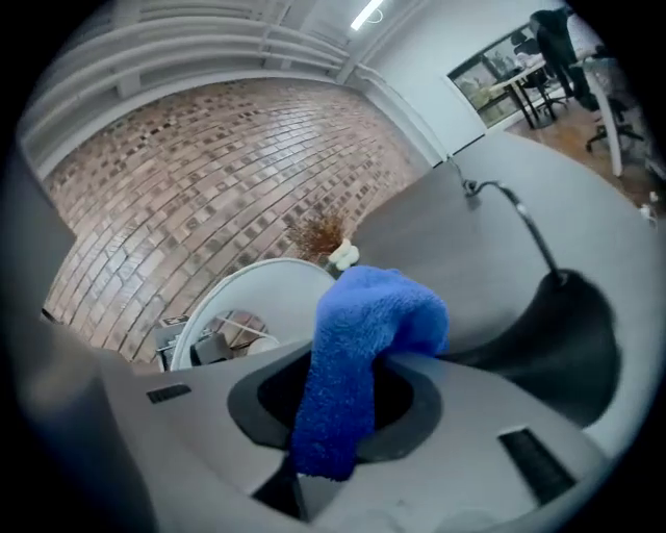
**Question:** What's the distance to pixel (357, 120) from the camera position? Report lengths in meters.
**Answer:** 1.437

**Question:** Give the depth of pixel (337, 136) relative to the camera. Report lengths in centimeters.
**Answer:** 109.0

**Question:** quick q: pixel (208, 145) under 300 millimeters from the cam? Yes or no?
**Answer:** no

